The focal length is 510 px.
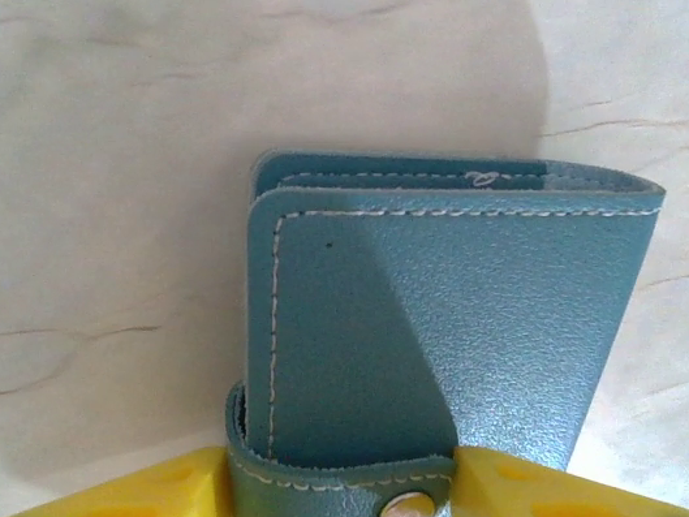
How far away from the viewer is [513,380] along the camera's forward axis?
8.8cm

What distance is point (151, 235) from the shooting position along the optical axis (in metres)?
0.085

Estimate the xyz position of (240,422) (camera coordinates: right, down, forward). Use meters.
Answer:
(-0.017, 0.027, 0.082)

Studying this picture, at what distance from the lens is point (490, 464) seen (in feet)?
0.260

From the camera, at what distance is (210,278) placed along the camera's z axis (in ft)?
0.299

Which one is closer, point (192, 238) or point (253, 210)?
point (253, 210)

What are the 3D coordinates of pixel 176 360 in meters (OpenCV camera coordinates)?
(-0.032, 0.019, 0.095)

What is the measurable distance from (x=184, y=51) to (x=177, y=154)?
1.5 cm

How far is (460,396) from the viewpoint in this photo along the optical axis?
0.278ft

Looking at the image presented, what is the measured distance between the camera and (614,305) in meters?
0.088

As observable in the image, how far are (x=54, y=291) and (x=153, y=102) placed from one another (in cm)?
3.5

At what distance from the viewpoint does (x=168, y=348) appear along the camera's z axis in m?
0.093

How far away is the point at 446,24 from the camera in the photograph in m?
0.089

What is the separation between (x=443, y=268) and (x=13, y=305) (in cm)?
6.9

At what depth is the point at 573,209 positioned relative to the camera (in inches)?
3.09

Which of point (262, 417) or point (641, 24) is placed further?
point (641, 24)

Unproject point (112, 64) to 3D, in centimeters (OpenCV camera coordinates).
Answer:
(-3.4, -2.8, 7.4)

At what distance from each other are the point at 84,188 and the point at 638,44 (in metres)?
0.106

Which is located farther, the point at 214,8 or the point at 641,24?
the point at 641,24

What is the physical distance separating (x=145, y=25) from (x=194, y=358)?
0.187 feet

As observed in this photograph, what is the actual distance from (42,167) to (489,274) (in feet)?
0.227
